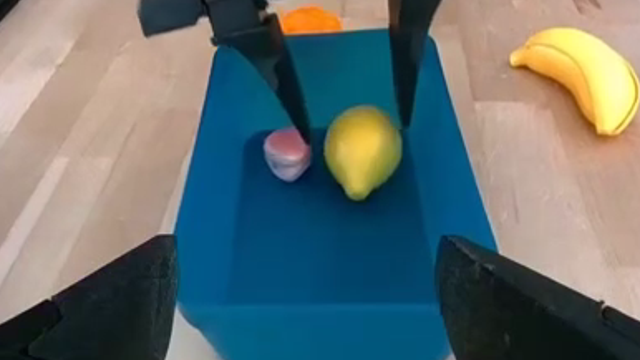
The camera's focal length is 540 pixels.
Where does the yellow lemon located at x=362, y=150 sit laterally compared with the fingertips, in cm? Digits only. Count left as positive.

-4.3

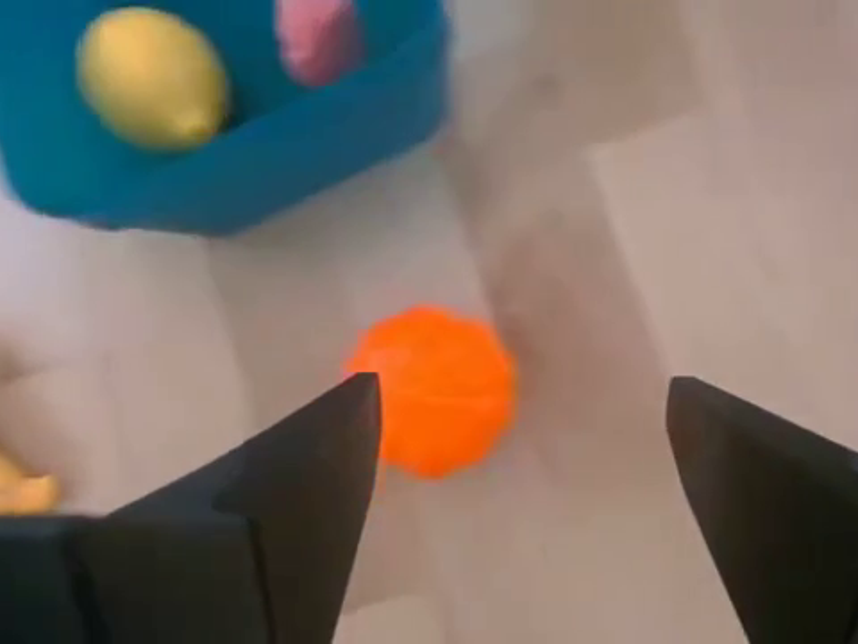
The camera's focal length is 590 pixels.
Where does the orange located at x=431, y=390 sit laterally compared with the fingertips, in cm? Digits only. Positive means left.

2.1

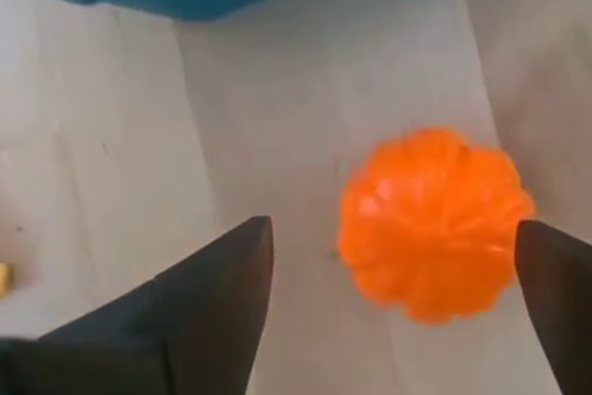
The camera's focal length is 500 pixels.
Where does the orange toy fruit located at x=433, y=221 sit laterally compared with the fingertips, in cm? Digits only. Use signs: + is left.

-1.0

